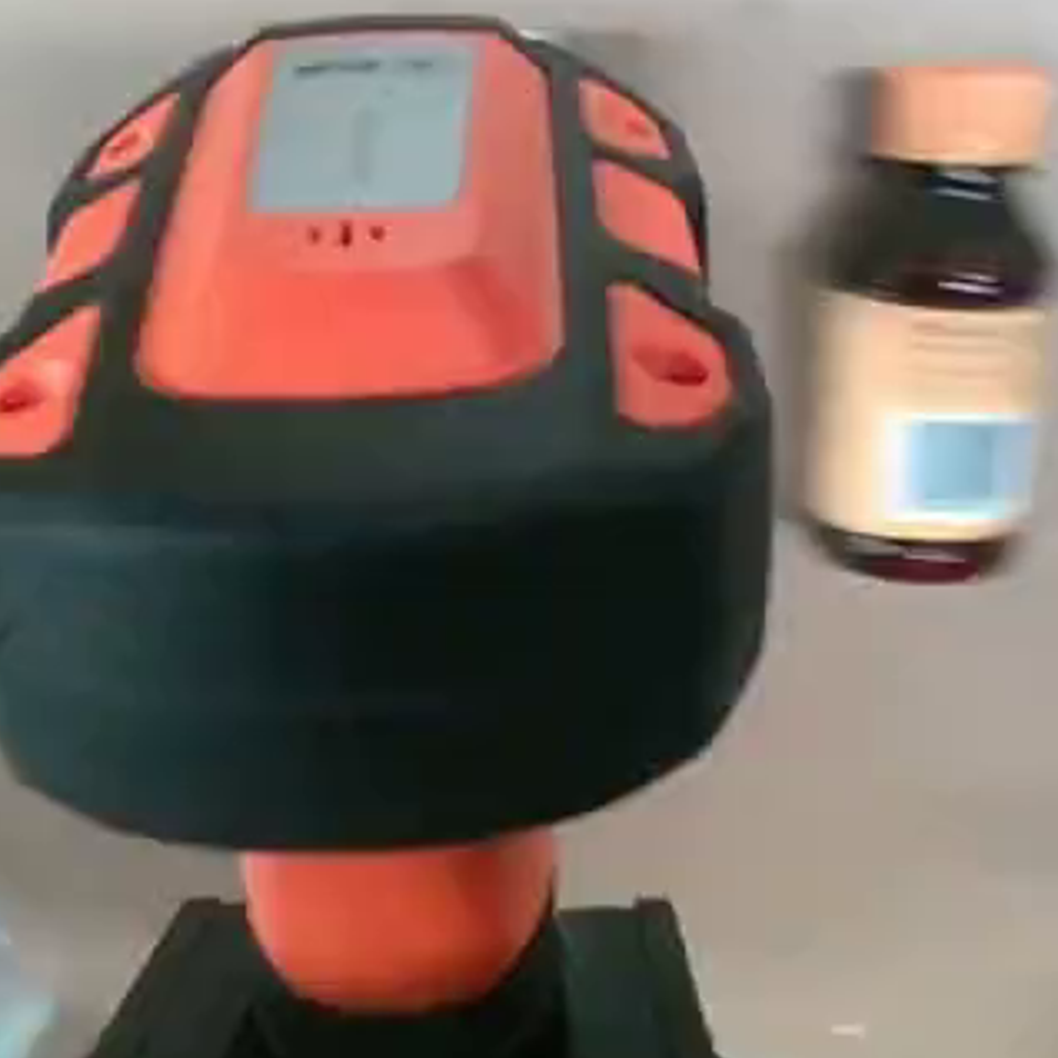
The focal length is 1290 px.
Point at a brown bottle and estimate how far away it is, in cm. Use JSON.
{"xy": [933, 311], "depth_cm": 24.1}
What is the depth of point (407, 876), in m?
0.103
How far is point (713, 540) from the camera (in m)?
0.080
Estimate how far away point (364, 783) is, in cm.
7.9
